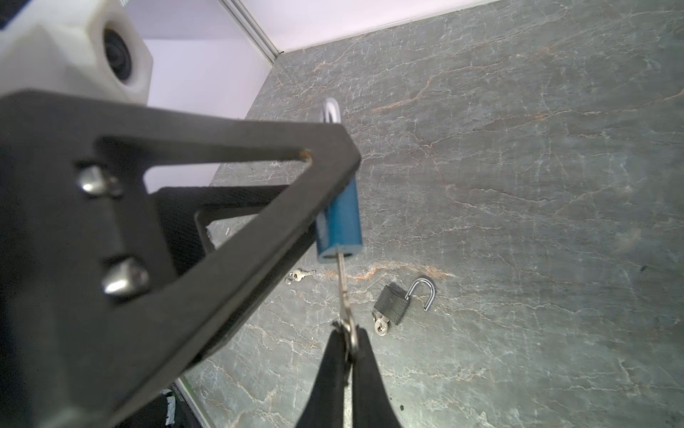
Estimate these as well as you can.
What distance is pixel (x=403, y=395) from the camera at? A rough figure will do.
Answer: Looking through the camera, pixel (x=403, y=395) is about 245 mm away.
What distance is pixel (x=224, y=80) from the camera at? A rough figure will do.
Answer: Looking through the camera, pixel (x=224, y=80) is about 651 mm away.
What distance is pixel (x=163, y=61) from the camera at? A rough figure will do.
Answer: Looking through the camera, pixel (x=163, y=61) is about 543 mm away.
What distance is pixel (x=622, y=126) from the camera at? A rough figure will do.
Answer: Looking through the camera, pixel (x=622, y=126) is about 239 mm away.
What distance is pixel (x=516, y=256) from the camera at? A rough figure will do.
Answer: Looking through the camera, pixel (x=516, y=256) is about 242 mm away.
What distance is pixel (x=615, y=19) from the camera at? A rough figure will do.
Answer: Looking through the camera, pixel (x=615, y=19) is about 280 mm away.
